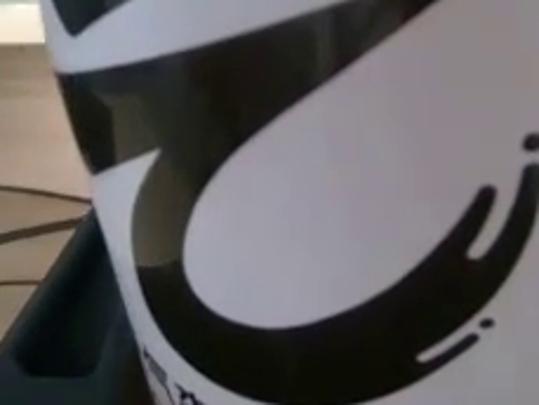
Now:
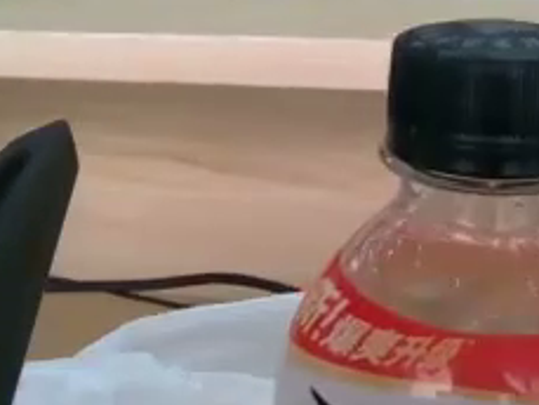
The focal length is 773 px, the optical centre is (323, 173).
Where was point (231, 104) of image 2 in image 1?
hidden
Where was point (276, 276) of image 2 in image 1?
hidden
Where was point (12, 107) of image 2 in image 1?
hidden
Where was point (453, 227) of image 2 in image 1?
hidden
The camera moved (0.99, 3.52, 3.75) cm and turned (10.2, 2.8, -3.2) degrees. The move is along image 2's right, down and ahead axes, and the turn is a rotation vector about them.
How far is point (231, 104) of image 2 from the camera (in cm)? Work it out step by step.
Match in image 1: hidden, so can't triangulate
Estimated depth: about 40.4 cm
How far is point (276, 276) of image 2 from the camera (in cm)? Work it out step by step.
Match in image 1: hidden, so can't triangulate
Estimated depth: about 44.0 cm
